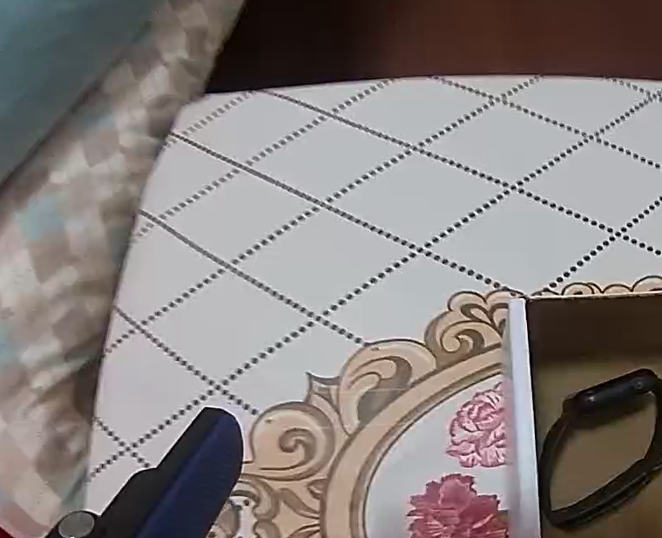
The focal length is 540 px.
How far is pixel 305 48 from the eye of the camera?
40.21 inches

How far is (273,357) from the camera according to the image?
26.4 centimetres

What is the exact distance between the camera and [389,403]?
241 mm

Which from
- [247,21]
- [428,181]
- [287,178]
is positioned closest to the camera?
[428,181]

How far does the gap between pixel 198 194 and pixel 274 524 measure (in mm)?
193

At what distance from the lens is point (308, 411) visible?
247 millimetres

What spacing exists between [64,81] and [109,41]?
0.051 metres

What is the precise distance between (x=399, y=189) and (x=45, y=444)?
0.260 m

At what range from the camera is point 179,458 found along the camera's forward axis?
0.097m

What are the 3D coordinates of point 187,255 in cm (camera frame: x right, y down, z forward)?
(-8.4, -0.8, 30.2)

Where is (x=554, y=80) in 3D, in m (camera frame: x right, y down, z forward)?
(0.138, -0.121, 0.304)

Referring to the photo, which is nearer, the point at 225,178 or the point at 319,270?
the point at 319,270

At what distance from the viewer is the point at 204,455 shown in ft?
0.330

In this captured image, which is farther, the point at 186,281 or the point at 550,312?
the point at 186,281

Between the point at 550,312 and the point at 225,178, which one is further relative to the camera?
the point at 225,178

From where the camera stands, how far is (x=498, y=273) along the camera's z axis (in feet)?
0.841

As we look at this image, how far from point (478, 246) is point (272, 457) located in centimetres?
14.7

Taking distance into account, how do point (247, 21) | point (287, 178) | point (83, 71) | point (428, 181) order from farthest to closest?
point (247, 21)
point (83, 71)
point (287, 178)
point (428, 181)

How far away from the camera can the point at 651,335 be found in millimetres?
195

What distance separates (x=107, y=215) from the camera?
1.140 ft

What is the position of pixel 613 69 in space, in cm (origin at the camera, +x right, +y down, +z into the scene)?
(51.9, -38.4, 85.9)

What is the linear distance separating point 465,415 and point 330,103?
209mm

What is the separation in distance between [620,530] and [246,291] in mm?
217
